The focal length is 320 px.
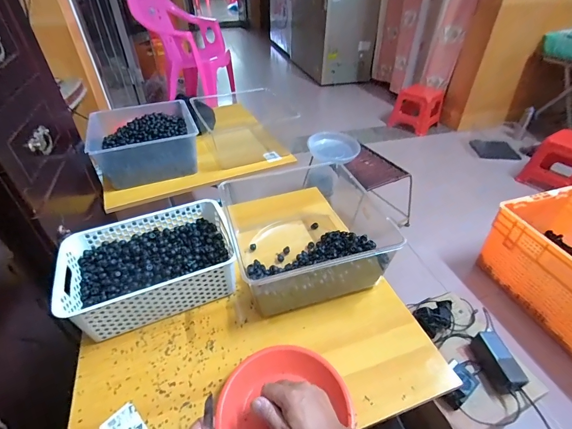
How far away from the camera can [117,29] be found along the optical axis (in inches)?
89.29

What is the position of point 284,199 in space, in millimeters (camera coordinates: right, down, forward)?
(-4, -42, 857)

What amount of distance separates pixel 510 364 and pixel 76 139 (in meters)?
1.202

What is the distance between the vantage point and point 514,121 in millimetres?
2178

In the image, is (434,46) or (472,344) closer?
(472,344)

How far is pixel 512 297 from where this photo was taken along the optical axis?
3.908ft

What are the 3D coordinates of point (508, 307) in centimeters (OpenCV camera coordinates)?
(84.8, 35.4, 121.0)

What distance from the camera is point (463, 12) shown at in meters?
2.154

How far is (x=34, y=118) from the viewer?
63.2 cm

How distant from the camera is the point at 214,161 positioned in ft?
3.456

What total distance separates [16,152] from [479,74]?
2.614 meters

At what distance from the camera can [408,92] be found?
7.459ft

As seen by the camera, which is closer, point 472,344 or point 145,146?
point 472,344

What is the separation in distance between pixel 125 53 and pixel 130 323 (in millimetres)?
2456

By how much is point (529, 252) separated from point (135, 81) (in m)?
2.719

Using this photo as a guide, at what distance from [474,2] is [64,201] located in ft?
8.526

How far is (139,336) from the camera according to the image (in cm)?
58.2

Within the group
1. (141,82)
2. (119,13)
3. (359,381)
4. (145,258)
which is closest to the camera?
(359,381)

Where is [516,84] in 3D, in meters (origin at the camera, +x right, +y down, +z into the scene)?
(1.592, -0.899, 2.189)

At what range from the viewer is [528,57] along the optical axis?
211.8 cm

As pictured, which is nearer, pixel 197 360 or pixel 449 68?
pixel 197 360

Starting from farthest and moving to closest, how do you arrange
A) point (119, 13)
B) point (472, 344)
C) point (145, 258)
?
point (119, 13) > point (472, 344) > point (145, 258)

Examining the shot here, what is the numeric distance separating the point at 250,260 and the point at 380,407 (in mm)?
364
